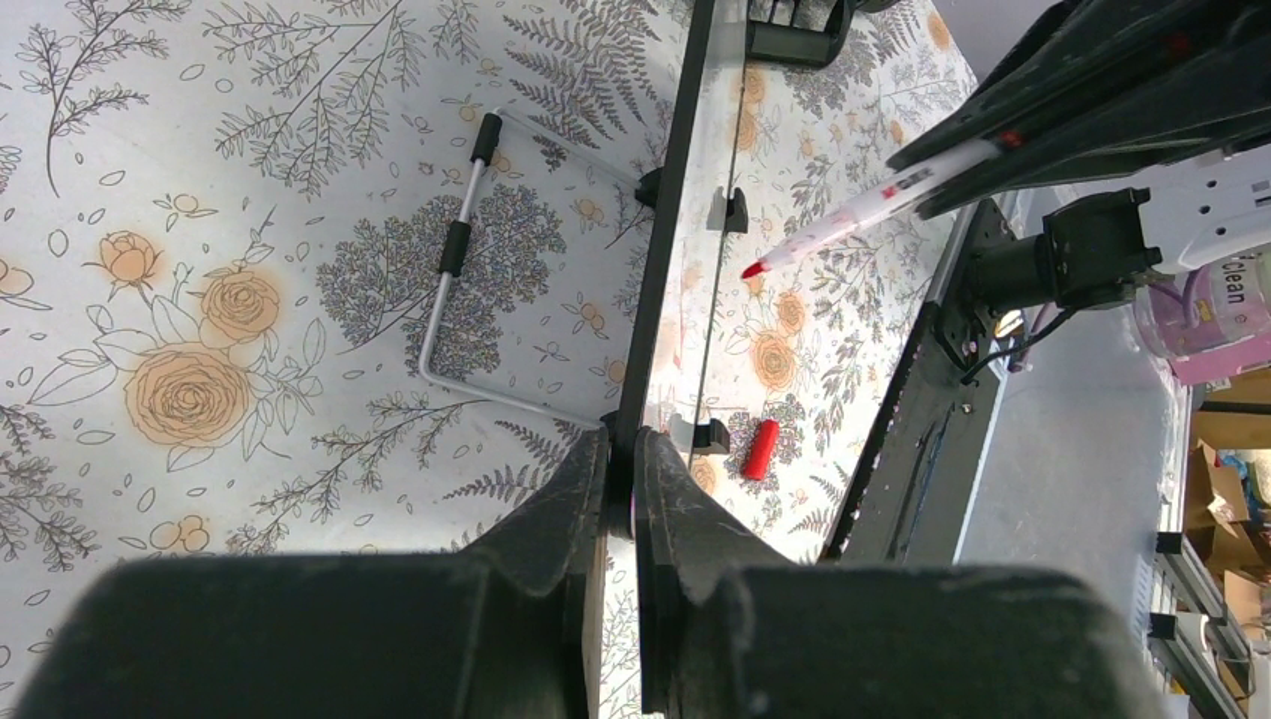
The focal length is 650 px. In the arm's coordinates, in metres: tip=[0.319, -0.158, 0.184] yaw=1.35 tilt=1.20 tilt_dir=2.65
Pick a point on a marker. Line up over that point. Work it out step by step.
Marker: at (880, 202)
Going straight down, the gripper lands at: (415, 484)
Offset right in the image ≈ 0.067 m
Offset up in the image ≈ 0.070 m
Image right, in the arm's axes = (cos(yaw), sin(yaw)) = (cos(1.35), sin(1.35)) = (0.219, 0.976)
Image up, in the arm's axes = (-sin(yaw), cos(yaw)) = (-0.976, 0.219)
Move = offset right * image right + offset up * image up = 0.067 * (0.219, 0.976) + 0.070 * (-0.976, 0.219) = (-0.054, 0.081) m
Goal = tip + move = (0.319, -0.158) + (-0.054, 0.081) = (0.265, -0.077) m
Distance to move = sqrt((-0.054)^2 + 0.081^2) = 0.097 m
Already lined up (within 0.02 m)? 0.097 >= 0.02, so no
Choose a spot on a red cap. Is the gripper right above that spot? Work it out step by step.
Red cap: at (765, 435)
Going straight down, the gripper lands at: (415, 484)
Offset right in the image ≈ 0.216 m
Offset up in the image ≈ 0.038 m
Image right, in the arm's axes = (cos(yaw), sin(yaw)) = (cos(1.35), sin(1.35)) = (0.219, 0.976)
Image up, in the arm's axes = (-sin(yaw), cos(yaw)) = (-0.976, 0.219)
Move = offset right * image right + offset up * image up = 0.216 * (0.219, 0.976) + 0.038 * (-0.976, 0.219) = (0.010, 0.219) m
Goal = tip + move = (0.319, -0.158) + (0.010, 0.219) = (0.329, 0.061) m
Distance to move = sqrt(0.010^2 + 0.219^2) = 0.219 m
Lined up (within 0.02 m)? 0.219 >= 0.02, so no
